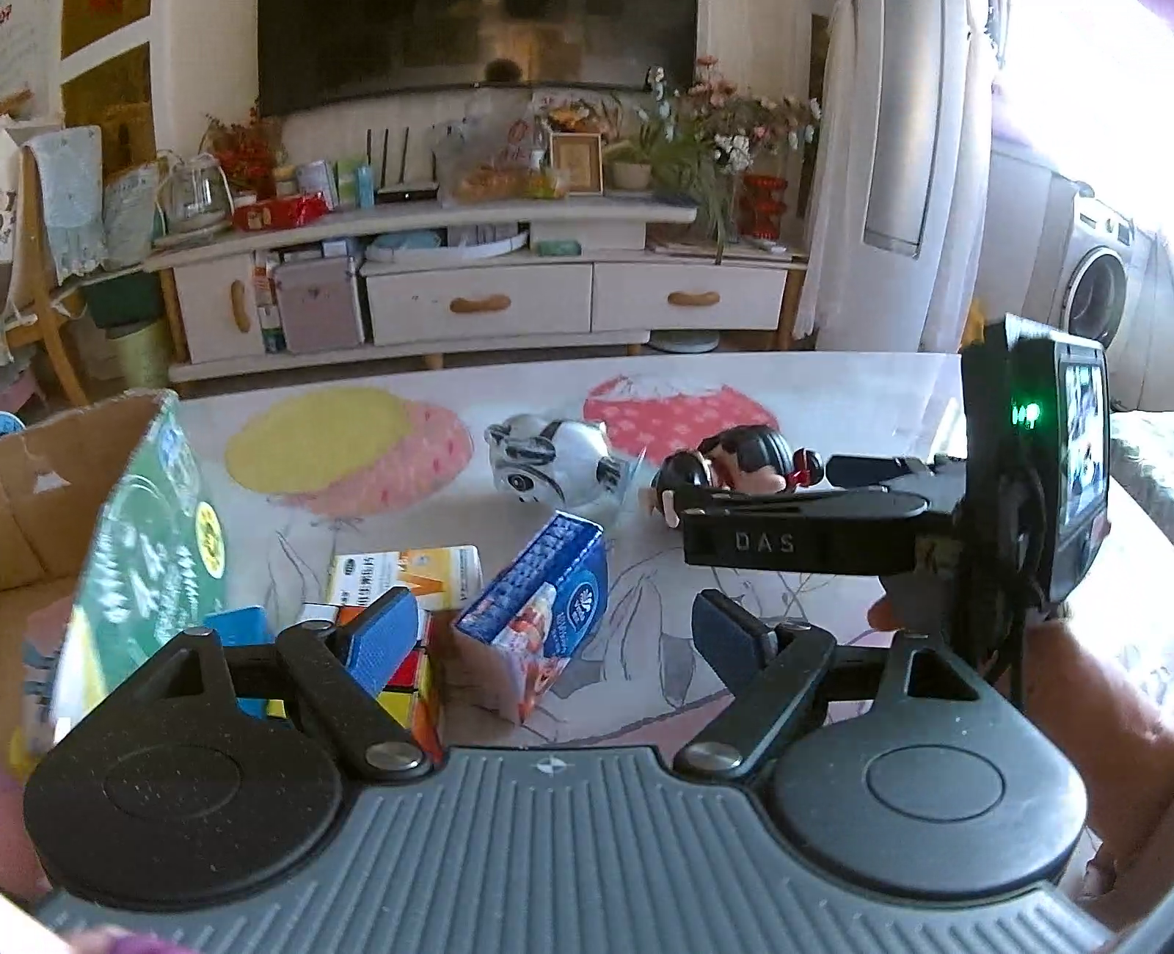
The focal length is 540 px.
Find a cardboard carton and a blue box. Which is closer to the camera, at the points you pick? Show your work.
Cardboard carton: pixel (111, 541), depth ≈ 12.4 cm
Blue box: pixel (544, 604), depth ≈ 18.4 cm
Depths: 12.4 < 18.4
Closer to the camera: cardboard carton
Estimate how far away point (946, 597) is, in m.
0.125
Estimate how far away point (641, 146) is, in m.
1.227
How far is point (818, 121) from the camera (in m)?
1.066
